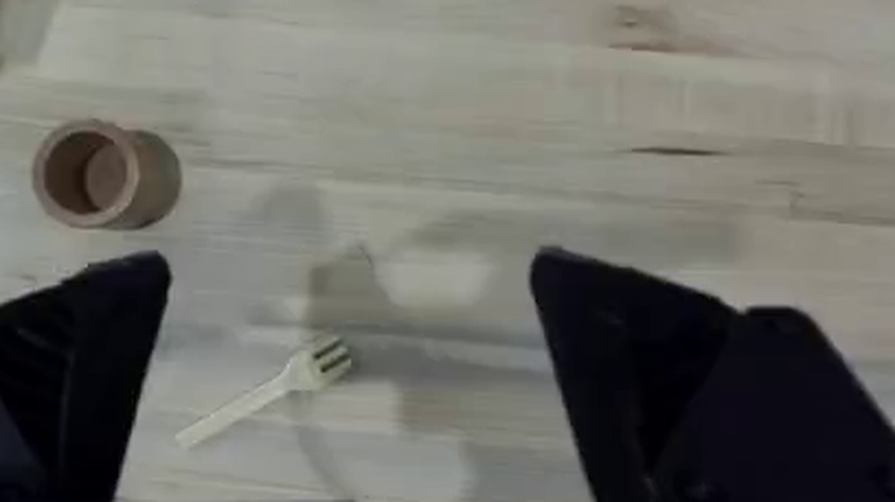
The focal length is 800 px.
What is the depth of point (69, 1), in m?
0.486
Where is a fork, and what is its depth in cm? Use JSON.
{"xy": [266, 391], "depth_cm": 46.7}
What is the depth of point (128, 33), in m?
0.484
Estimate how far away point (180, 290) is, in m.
0.475
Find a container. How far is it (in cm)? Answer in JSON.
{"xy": [102, 174], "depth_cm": 46.3}
